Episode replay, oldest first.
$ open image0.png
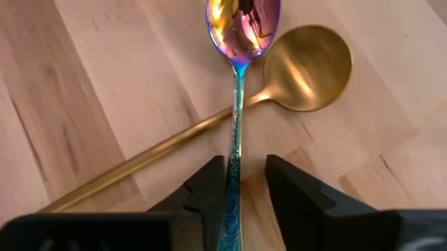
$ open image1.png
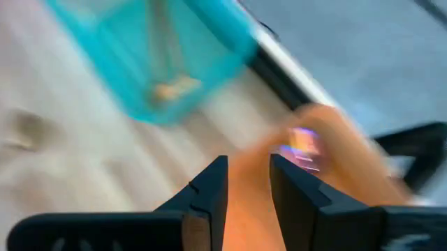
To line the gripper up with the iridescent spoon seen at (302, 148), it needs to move 0.049 meters right.
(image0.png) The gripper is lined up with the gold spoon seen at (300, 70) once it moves 0.022 meters right and 0.044 meters up.
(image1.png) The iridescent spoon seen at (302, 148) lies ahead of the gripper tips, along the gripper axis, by 0.070 meters.
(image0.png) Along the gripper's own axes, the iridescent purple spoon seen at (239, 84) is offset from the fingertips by 0.005 meters left, 0.037 meters up and 0.012 meters forward.
